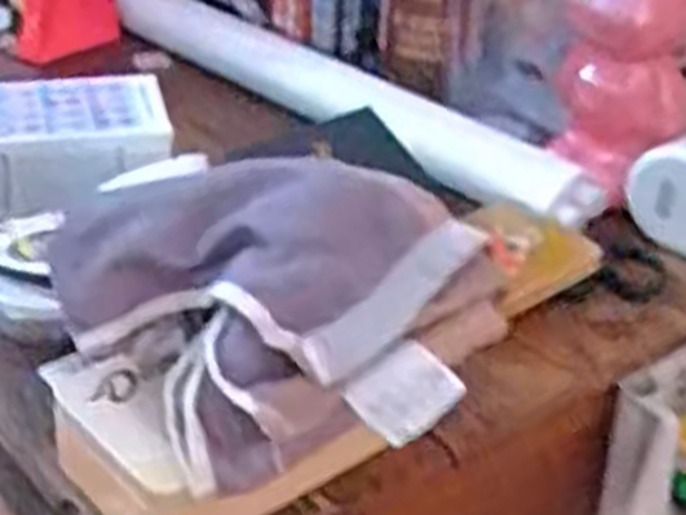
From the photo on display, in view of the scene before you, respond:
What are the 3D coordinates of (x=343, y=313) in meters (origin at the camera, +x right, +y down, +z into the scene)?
(0.000, 0.019, 0.397)

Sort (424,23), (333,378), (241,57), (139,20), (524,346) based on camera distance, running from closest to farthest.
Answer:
(333,378)
(524,346)
(424,23)
(241,57)
(139,20)

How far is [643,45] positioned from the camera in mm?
593

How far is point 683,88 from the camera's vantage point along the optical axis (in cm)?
63.6

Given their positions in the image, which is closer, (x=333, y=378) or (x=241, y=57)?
(x=333, y=378)

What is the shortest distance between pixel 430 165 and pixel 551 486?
17.3 cm

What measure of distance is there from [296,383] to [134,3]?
0.543 meters

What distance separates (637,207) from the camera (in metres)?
0.601

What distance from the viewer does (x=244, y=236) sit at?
0.404 metres

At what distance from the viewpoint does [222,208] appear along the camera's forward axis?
412mm

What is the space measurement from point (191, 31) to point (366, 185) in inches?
16.84

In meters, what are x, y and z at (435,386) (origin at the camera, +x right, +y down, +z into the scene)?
(0.031, 0.043, 0.399)

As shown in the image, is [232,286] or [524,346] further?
[524,346]

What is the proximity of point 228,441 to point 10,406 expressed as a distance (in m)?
0.145

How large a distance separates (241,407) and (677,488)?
0.942ft

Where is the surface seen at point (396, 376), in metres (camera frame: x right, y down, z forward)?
(0.018, 0.040, 0.399)

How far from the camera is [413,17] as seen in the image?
2.301 feet

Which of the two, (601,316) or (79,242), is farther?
(601,316)

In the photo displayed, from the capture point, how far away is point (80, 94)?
62.4 centimetres

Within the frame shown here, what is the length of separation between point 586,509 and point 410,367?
236 mm

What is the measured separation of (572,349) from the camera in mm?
538

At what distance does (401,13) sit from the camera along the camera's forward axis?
27.62 inches

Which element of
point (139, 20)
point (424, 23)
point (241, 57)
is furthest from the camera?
point (139, 20)
